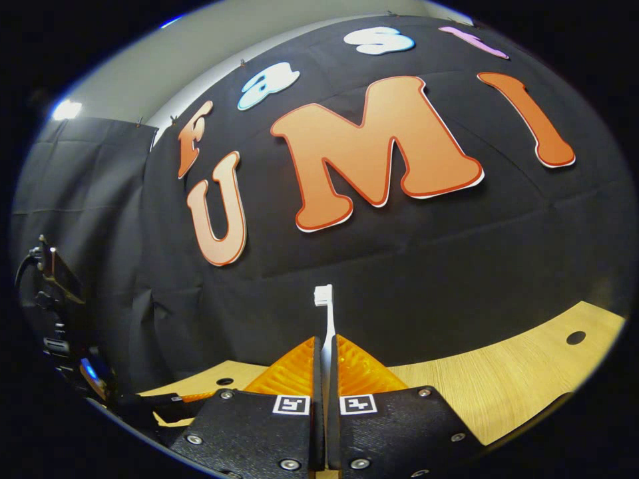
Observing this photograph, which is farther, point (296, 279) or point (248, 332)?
point (248, 332)

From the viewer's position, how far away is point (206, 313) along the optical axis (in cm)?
55.5

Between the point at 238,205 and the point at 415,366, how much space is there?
55.8 centimetres

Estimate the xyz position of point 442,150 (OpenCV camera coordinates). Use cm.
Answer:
(19.5, -16.3, 27.2)

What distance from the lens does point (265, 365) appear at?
480 mm

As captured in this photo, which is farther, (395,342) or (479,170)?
(395,342)

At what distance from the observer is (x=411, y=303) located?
0.32 metres

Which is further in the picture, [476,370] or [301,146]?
[301,146]

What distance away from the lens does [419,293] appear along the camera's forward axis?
0.31 metres

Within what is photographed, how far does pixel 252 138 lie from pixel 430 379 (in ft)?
2.28

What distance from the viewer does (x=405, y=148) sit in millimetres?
299

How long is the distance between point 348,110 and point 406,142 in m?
0.14

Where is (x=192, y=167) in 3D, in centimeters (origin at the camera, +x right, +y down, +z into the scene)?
(-42.8, -27.6, 58.8)

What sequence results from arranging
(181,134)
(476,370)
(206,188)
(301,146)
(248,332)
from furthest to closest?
(181,134) > (206,188) > (248,332) > (301,146) > (476,370)

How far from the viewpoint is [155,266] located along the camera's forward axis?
63.1 centimetres

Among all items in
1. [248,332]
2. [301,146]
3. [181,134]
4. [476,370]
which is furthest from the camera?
[181,134]

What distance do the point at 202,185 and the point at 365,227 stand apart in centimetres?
49.8

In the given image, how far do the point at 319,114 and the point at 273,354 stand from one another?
0.62m

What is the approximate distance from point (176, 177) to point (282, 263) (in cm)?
60.1

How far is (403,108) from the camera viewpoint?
0.950 ft

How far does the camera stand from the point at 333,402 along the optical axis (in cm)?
6.3

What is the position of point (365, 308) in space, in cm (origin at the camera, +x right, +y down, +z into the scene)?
(7.9, 13.6, 34.9)

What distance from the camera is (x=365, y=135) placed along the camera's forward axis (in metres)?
0.33
